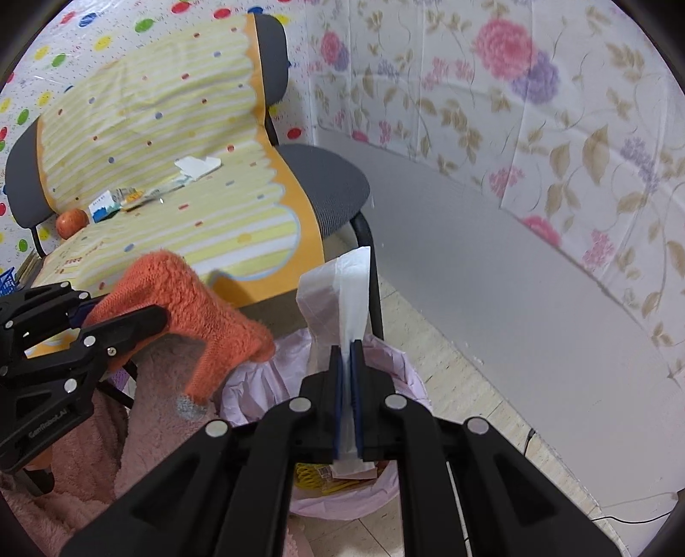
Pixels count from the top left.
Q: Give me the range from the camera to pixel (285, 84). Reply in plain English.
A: Relative to the camera, pixel (285, 84) sits at a depth of 42 centimeters.
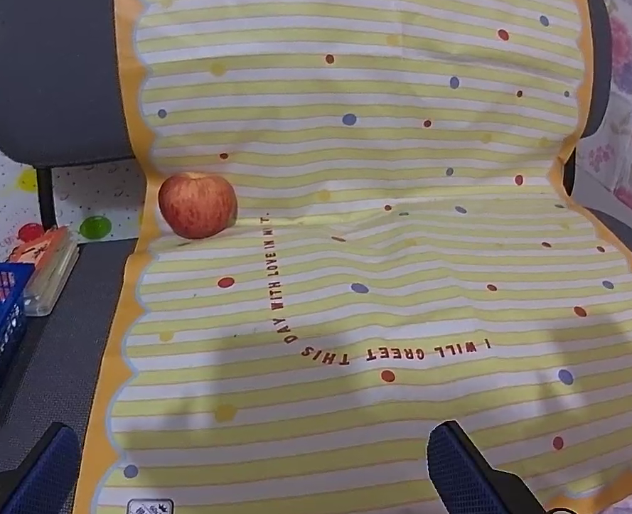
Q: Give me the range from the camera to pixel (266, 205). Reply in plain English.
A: Relative to the camera, pixel (266, 205) sits at a depth of 49 centimeters.
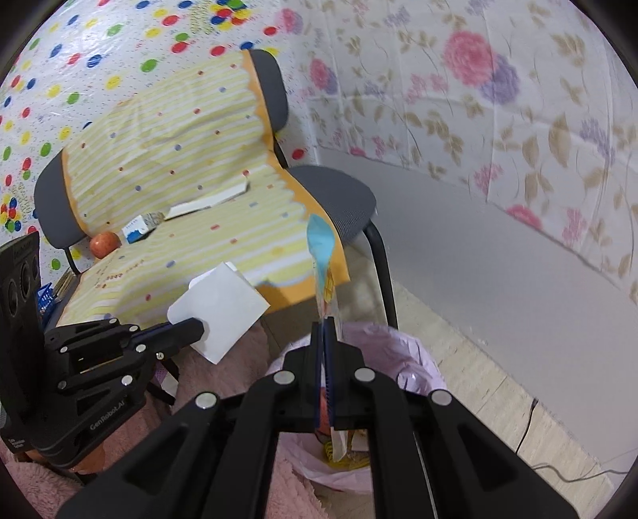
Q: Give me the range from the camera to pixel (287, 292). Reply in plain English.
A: Relative to the camera, pixel (287, 292) sits at a depth of 28 centimeters.
